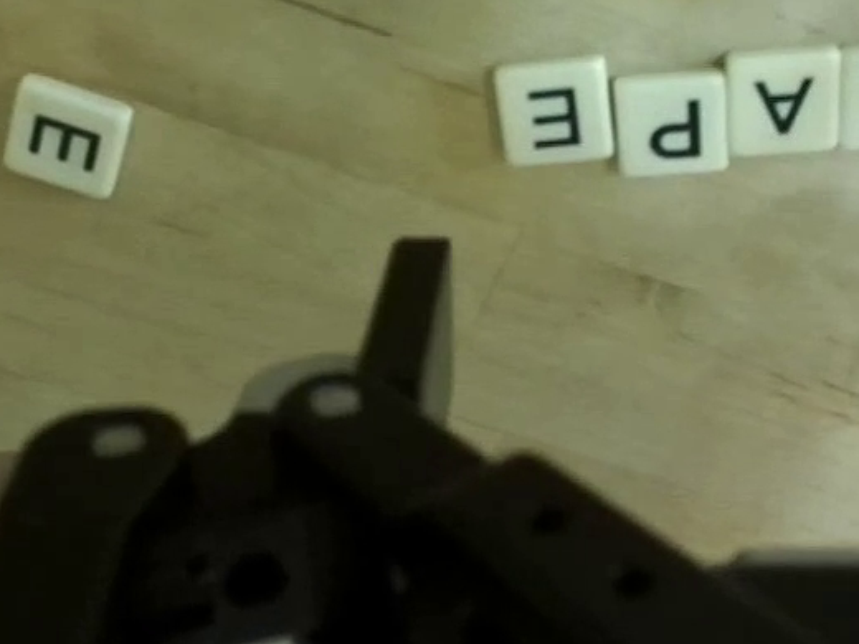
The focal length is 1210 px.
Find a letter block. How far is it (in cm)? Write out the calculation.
Location: (65, 144)
Edges: (12, 118), (123, 154)
Size in the image = sqrt((123 - 12)^2 + (154 - 118)^2) = 117 px
Real size ≈ 1.9 cm
Depth = focal length * real size / size in the image = 1210 * 1.9 / 117 = 19.6 cm
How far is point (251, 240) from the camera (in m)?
0.223
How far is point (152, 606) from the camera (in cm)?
9.7
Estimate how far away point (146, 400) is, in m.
0.243
